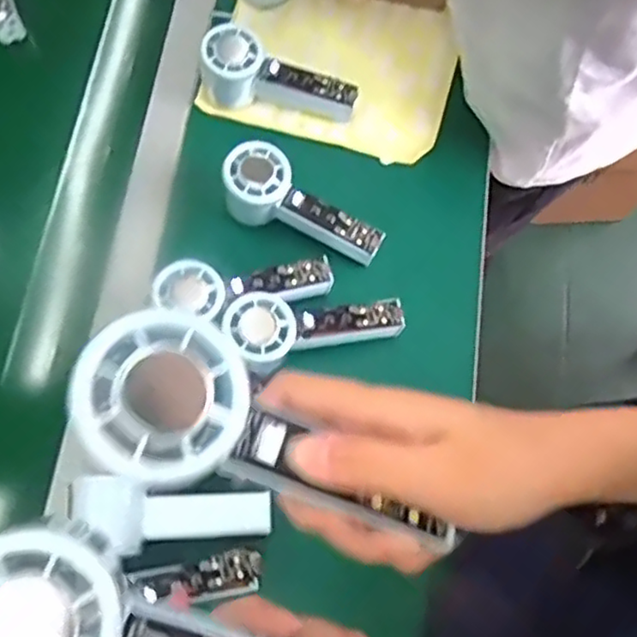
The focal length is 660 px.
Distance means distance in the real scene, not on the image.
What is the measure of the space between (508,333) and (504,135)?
2.720ft

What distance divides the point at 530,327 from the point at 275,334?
99.8 centimetres

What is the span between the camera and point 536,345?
1.40 meters

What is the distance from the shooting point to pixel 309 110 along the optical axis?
24.39 inches

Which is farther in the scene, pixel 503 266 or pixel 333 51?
pixel 503 266

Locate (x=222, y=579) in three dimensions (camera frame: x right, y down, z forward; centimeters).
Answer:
(-6.9, 18.8, 47.7)

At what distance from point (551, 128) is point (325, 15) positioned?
25.4cm

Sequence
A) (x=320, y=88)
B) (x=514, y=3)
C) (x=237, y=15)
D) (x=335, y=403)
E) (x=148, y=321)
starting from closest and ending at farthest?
(x=148, y=321) → (x=335, y=403) → (x=514, y=3) → (x=320, y=88) → (x=237, y=15)

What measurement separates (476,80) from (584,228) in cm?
84.6

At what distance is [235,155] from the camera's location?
55.6cm

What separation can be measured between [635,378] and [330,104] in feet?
3.41

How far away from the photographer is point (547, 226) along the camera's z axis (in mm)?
1375

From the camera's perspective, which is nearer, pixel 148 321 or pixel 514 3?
pixel 148 321

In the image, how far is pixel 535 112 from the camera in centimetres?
58.1

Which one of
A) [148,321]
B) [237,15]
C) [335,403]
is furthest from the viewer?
[237,15]

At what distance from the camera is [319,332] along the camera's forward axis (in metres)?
0.53

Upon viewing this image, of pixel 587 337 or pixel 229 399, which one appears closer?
pixel 229 399

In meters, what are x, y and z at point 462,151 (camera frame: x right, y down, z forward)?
(0.134, -0.156, 0.620)

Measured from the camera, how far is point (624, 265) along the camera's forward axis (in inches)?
54.13

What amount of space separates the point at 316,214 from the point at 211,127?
15.2 centimetres

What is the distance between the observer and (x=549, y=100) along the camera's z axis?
56.3cm

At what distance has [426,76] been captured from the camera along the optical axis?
0.64 metres

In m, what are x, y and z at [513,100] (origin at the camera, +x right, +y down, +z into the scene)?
(0.174, -0.195, 0.595)
